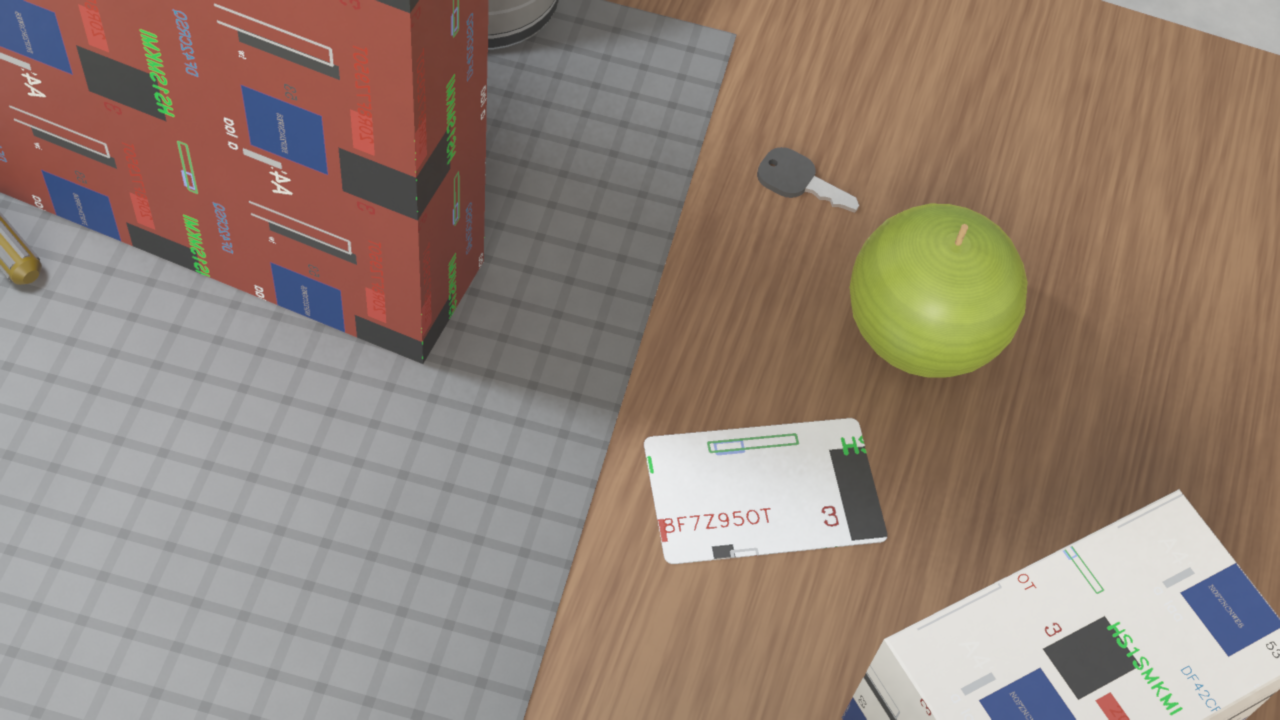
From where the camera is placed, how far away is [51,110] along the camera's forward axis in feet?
1.99

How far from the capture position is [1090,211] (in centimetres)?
72.2

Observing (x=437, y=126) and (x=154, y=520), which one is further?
(x=154, y=520)

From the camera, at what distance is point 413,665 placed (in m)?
0.58

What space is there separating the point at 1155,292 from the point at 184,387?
0.40 m

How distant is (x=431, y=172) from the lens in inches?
22.15

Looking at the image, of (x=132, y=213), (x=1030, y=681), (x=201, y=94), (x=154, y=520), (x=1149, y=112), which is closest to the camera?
(x=1030, y=681)

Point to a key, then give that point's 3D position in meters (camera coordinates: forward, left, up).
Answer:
(799,179), at (0.712, -0.069, 0.078)

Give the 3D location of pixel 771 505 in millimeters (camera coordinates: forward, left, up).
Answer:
(628, -50, -55)

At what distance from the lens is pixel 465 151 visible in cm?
59.1

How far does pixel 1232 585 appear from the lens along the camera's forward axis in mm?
547

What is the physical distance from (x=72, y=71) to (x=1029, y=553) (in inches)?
15.41

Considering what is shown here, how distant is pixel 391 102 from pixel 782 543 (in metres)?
0.22

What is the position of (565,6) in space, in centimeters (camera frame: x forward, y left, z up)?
(75.7, 3.4, 16.2)

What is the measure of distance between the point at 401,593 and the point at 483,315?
0.408 feet

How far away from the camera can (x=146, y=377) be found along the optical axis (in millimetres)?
633

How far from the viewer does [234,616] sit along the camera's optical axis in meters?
0.58
